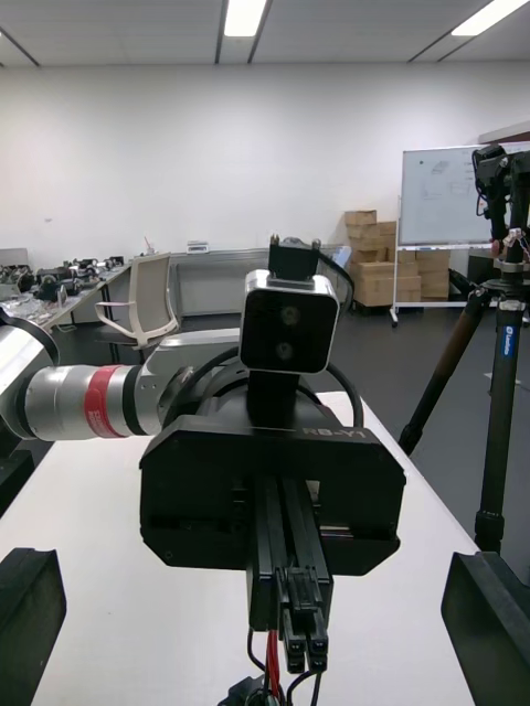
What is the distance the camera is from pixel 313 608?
11.4 cm

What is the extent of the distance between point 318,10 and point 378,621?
14.834 ft

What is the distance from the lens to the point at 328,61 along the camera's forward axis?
460.1 centimetres

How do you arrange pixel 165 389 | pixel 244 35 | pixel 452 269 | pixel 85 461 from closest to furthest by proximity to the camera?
pixel 165 389 < pixel 85 461 < pixel 244 35 < pixel 452 269

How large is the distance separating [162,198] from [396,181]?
8.705ft

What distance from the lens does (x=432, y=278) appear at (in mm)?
4720

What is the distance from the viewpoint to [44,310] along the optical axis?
2.633 metres

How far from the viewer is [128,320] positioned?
9.821 ft

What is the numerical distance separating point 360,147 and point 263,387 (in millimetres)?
5270

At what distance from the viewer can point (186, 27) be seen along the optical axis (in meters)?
3.836

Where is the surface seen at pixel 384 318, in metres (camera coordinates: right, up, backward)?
(1.416, 0.406, -4.886)

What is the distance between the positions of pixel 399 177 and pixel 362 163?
44.7cm

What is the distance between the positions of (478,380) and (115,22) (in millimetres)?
4237

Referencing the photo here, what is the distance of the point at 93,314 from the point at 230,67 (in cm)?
310.7

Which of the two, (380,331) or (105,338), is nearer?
(105,338)

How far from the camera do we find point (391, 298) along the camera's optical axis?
4.728 m

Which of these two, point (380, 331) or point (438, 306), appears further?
point (438, 306)

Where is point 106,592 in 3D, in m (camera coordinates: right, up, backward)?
(-0.198, -0.311, -0.559)

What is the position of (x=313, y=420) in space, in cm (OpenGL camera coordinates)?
(2.6, -3.2, -21.1)

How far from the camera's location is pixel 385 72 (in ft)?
15.310

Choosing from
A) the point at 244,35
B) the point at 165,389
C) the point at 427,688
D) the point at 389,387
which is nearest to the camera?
the point at 165,389

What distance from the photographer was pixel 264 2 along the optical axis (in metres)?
3.455

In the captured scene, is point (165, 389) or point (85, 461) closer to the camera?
point (165, 389)
